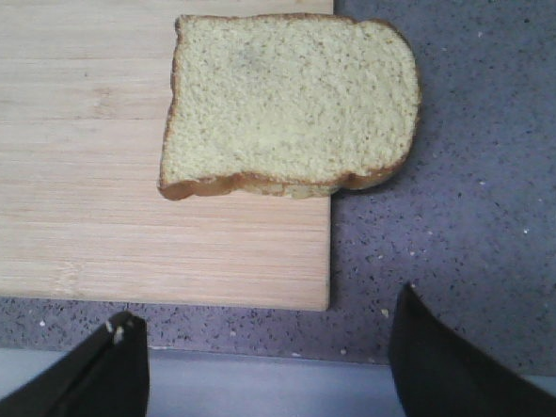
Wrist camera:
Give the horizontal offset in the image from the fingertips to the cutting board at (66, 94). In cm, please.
left 12.7
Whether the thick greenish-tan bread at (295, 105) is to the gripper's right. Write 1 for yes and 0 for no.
1
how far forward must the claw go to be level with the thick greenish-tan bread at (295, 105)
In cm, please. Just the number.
16.5
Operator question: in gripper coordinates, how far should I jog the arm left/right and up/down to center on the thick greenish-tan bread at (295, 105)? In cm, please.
right 1.8, up 3.7
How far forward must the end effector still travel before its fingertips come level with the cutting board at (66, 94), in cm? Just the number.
20.8
